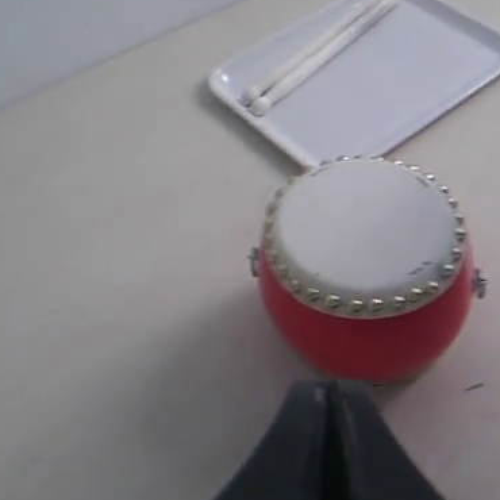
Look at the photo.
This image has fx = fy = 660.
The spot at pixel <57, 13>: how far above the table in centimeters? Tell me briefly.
Its height is 6.9cm.

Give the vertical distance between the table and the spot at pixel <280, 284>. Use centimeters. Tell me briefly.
Its height is 9.2cm.

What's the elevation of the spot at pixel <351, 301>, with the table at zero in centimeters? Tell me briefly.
Its height is 10.1cm.

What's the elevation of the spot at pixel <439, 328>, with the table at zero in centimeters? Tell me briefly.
It's 6.8cm up.

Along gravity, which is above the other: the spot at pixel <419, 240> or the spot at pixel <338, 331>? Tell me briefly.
The spot at pixel <419, 240> is higher.

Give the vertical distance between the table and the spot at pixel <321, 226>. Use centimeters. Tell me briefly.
It's 10.6cm up.

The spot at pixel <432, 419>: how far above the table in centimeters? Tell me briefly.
It's 0.0cm up.

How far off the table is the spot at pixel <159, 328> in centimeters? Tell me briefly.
It's 0.0cm up.

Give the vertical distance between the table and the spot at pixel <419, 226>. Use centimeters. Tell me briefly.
Its height is 10.7cm.

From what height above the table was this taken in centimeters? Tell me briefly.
It's 41.0cm up.

